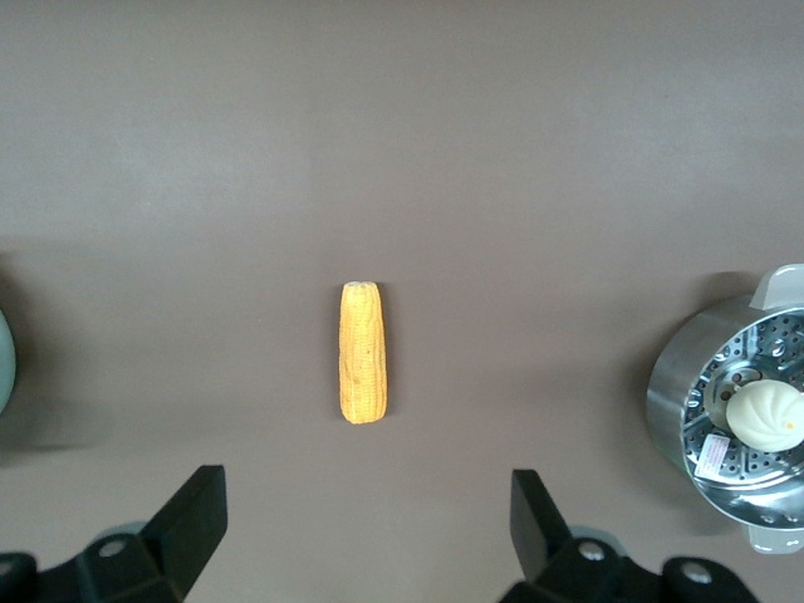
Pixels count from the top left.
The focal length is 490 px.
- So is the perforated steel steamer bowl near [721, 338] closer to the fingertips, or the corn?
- The corn
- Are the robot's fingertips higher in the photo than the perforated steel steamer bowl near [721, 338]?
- No
